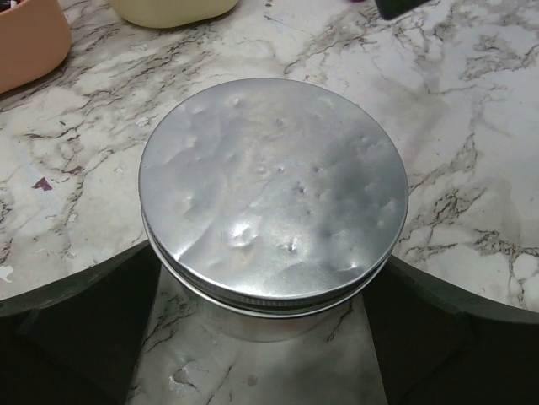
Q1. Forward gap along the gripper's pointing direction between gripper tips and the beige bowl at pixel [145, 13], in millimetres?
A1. 157 millimetres.

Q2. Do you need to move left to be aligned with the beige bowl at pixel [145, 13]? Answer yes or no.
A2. Yes.

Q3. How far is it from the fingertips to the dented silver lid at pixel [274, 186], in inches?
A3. 2.4 inches.

